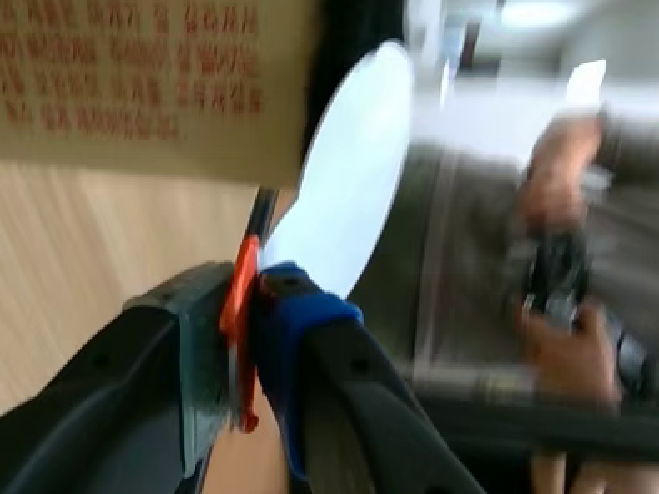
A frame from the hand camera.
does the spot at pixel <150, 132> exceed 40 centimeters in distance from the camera Nope.
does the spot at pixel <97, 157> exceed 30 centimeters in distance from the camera Nope.
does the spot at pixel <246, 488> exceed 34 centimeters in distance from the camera Yep.
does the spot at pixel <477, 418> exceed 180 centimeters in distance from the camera Nope.
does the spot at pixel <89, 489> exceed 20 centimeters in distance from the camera Nope.
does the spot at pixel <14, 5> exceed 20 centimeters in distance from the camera Nope.
